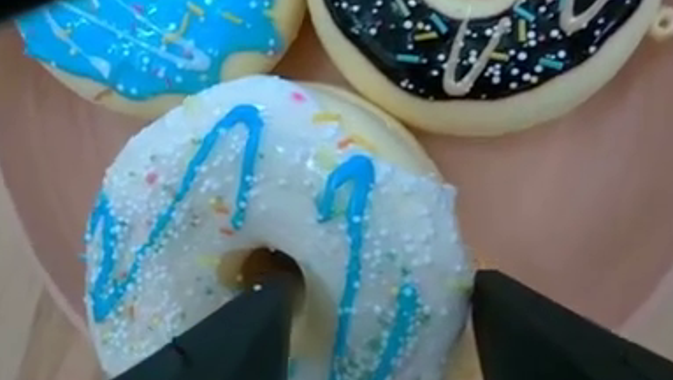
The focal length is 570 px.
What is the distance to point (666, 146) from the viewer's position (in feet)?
0.49

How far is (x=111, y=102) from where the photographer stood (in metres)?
0.15

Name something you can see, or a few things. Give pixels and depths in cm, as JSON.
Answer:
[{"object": "blue donut", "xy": [164, 20], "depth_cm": 13.9}]

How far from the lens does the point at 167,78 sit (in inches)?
5.49

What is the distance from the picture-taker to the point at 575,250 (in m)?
0.15

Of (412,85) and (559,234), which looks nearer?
(412,85)

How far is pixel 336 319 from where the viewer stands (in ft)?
0.34

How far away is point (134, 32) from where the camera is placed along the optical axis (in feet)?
0.46

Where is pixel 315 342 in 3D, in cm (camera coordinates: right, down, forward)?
(-0.4, 2.8, 10.4)

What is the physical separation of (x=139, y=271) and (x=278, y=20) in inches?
2.65

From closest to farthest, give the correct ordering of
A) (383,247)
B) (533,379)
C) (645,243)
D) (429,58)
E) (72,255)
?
(533,379), (383,247), (429,58), (645,243), (72,255)

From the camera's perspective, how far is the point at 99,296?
0.11 meters

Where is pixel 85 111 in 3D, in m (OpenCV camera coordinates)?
(-0.083, -0.026, 0.187)

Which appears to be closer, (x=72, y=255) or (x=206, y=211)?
(x=206, y=211)

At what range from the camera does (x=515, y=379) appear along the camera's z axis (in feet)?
0.28

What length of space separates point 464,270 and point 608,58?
2.27 inches

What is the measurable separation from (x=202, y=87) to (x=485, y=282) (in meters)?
0.08

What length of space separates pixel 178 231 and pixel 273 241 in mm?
18
